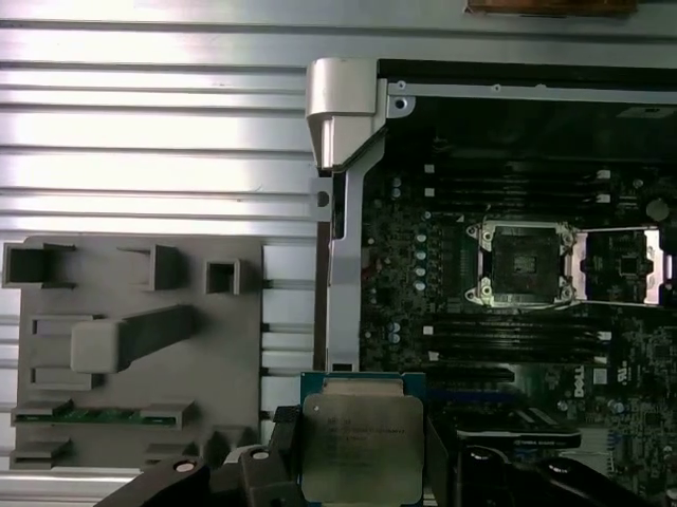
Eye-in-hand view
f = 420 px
Operator: What's the distance from my viewpoint to the cpu @ [362, 450], in meters?
Robot: Approximately 0.147 m
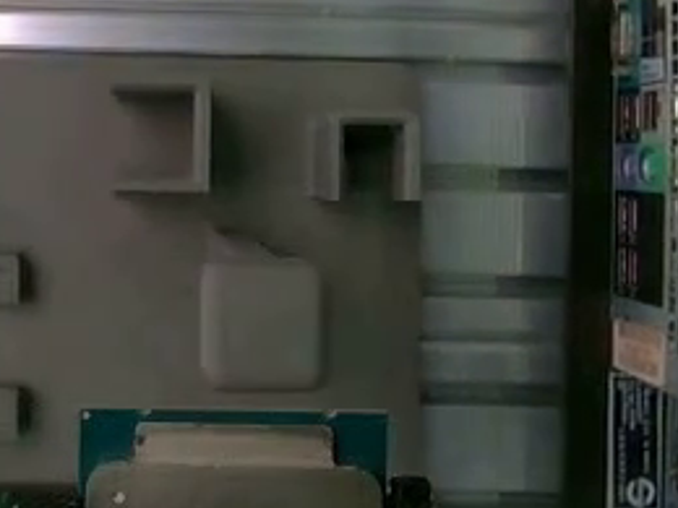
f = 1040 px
Operator: What's the distance from my viewpoint to point [295, 420], in meters?
Robot: Approximately 0.173 m
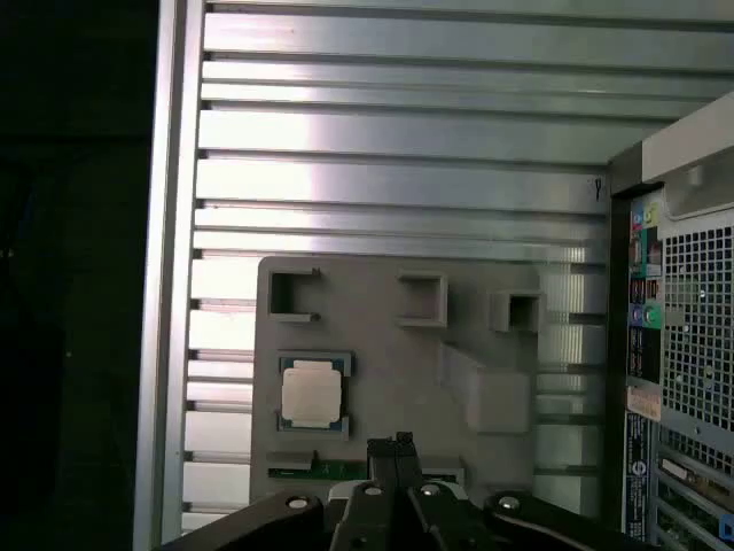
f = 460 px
Operator: What's the distance from my viewpoint to point [704, 334], in meters?
Robot: Approximately 0.263 m
